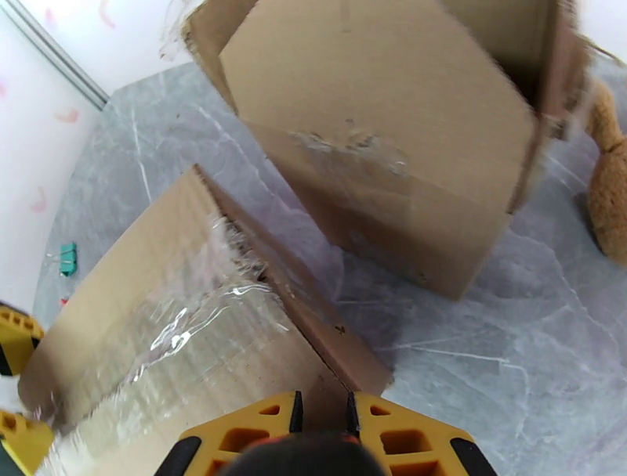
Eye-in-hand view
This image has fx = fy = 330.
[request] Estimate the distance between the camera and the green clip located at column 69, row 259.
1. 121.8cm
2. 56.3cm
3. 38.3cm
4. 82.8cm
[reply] 3.
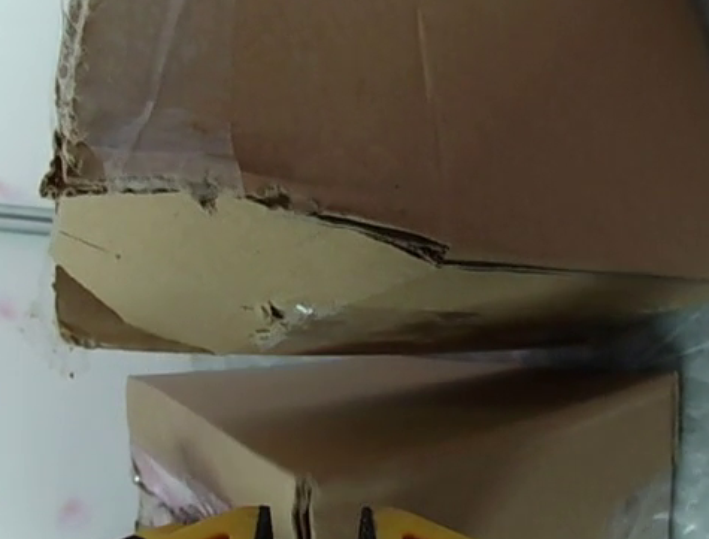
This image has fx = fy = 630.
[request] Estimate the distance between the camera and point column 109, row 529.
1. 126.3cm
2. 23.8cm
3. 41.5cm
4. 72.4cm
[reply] 4.
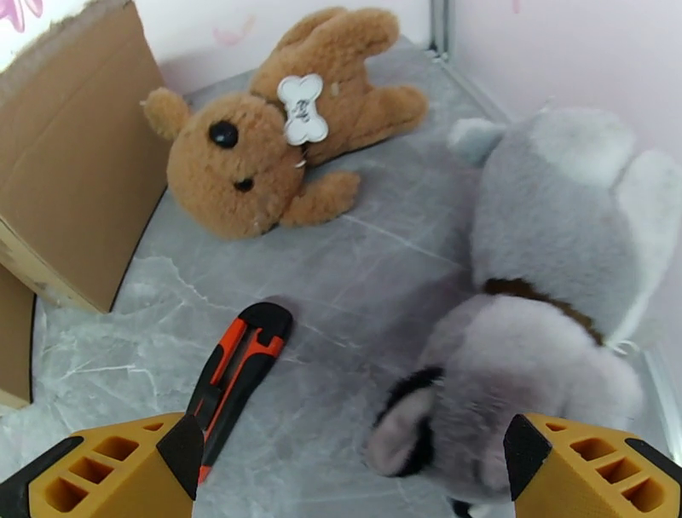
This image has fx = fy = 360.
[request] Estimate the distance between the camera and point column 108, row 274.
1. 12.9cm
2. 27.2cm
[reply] 2.
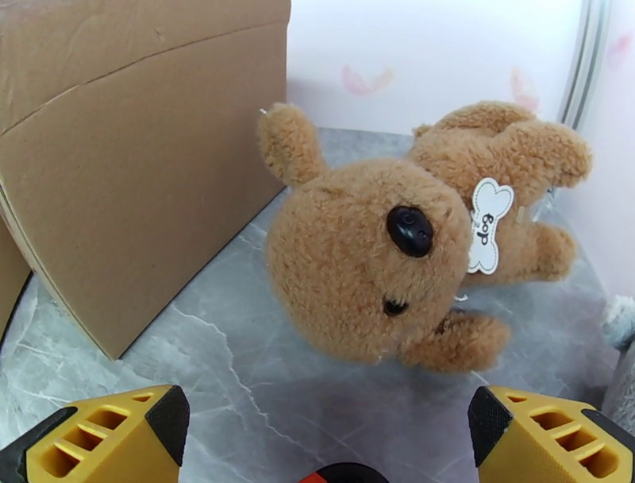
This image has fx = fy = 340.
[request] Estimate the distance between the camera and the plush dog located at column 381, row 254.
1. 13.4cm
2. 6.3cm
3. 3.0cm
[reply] 1.
